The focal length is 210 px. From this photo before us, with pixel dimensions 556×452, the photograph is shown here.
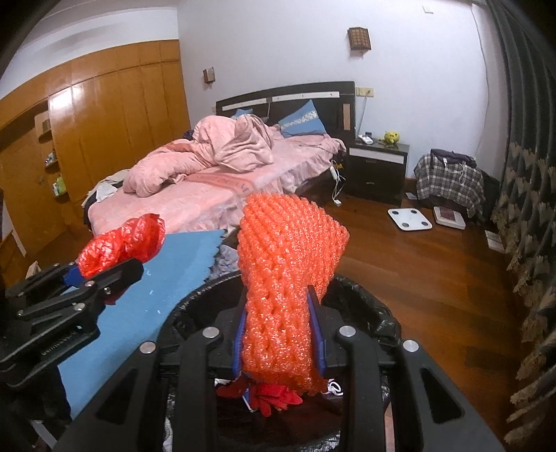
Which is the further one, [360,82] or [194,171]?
[360,82]

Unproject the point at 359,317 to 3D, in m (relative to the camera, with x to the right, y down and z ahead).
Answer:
(0.129, 0.128, 0.308)

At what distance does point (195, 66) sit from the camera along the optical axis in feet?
7.883

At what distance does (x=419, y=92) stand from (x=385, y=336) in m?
1.971

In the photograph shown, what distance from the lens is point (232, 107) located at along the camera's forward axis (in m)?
2.402

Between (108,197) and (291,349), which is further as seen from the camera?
(108,197)

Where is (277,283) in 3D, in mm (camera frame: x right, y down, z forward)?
(0, 23, 105)

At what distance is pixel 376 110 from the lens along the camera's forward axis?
1534 millimetres

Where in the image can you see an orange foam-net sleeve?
[285,274]

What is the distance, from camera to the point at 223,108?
98.59 inches

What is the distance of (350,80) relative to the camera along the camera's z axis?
150.5 centimetres

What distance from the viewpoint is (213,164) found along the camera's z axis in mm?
1305

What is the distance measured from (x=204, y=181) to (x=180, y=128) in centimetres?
282.4

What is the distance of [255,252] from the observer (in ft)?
0.411

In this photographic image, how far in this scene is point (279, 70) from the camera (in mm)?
1827

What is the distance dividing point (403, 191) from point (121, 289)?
178.1 cm

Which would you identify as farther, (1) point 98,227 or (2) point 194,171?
(2) point 194,171

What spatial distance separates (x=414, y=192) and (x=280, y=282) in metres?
1.989
